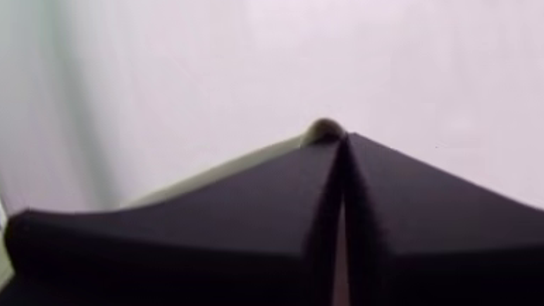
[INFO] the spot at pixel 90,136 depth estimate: 100.8 centimeters
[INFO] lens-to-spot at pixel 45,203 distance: 116.7 centimeters
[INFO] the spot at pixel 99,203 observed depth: 106.6 centimeters
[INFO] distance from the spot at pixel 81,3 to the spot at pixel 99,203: 44.2 centimeters
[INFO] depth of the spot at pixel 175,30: 82.7 centimeters
